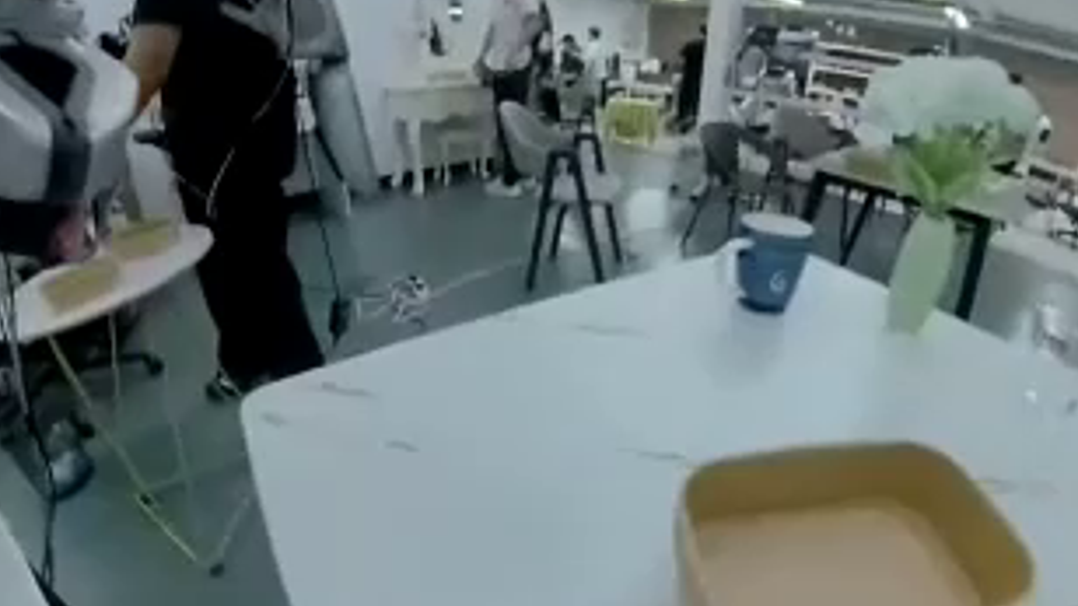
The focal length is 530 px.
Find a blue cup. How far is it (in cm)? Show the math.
Pixel: (768, 264)
Edges: (758, 311), (782, 215)
Span in the image = sqrt((782 - 758)**2 + (311 - 215)**2) = 99 px
True span ~ 10.0 cm
Depth = focal length * true span / span in the image = 530 * 10.0 / 99 = 53.5 cm
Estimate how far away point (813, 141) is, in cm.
292.4
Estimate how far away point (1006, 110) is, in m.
0.368
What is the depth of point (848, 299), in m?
0.601
